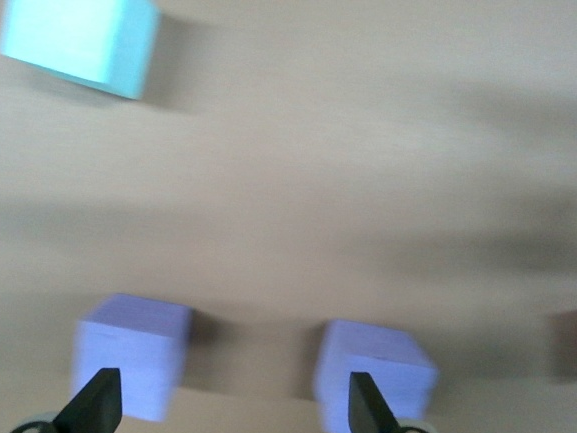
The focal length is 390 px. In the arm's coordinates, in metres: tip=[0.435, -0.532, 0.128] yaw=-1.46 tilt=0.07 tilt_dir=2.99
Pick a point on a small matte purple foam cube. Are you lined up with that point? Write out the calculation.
Small matte purple foam cube: pixel (133, 334)
Spot straight below the gripper: (250, 296)
Error right in the image ≈ -0.071 m
Error up in the image ≈ -0.005 m
Image right, in the arm's axes = (cos(yaw), sin(yaw)) = (cos(-1.46), sin(-1.46)) = (0.111, -0.994)
Image up, in the arm's axes = (-sin(yaw), cos(yaw)) = (0.994, 0.111)
Move = error right × image right + error up × image up = -0.071 × (0.111, -0.994) + (-0.005) × (0.994, 0.111) = (-0.013, 0.070) m
New position = tip + move = (0.435, -0.532) + (-0.013, 0.070) = (0.422, -0.462) m
Length of the move = √((-0.013)² + 0.070²) = 0.071 m
Lined up (within 0.02 m)? 0.071 ≥ 0.02, so no
